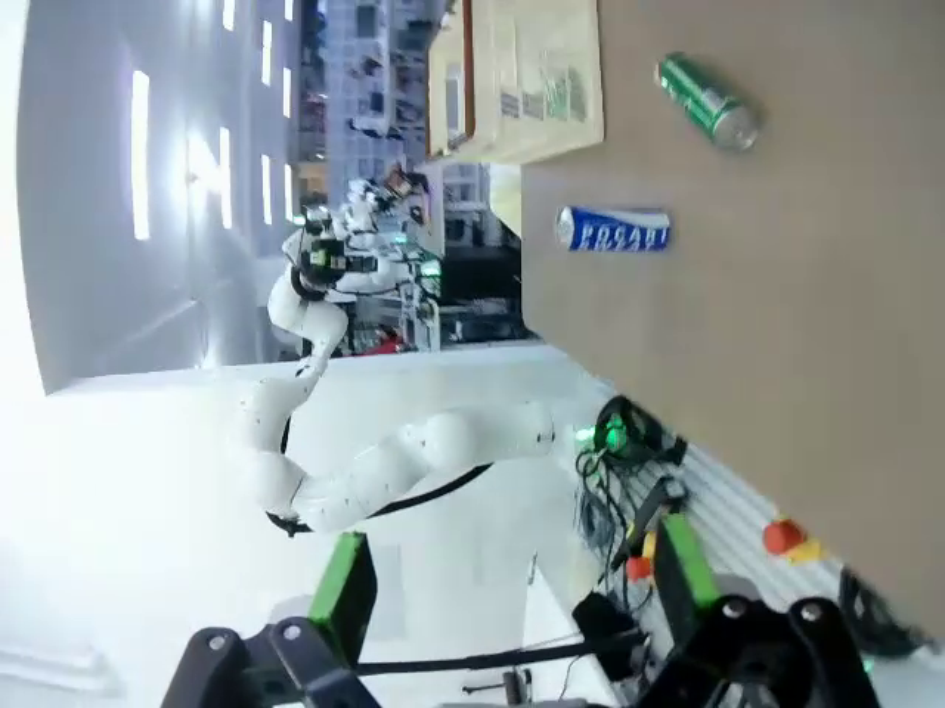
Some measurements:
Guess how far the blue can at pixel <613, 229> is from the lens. 0.576 m
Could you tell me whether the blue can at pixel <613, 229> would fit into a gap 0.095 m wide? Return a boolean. True
